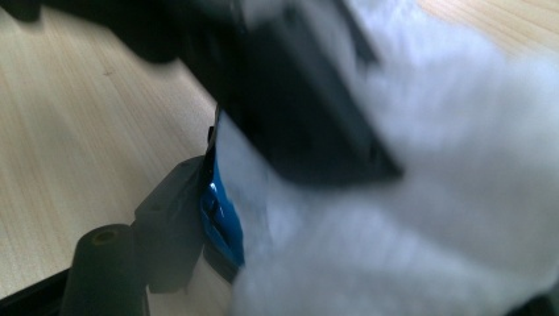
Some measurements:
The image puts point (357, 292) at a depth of 53mm.
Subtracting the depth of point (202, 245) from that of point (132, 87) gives 53mm.
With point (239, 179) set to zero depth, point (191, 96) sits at 67mm.
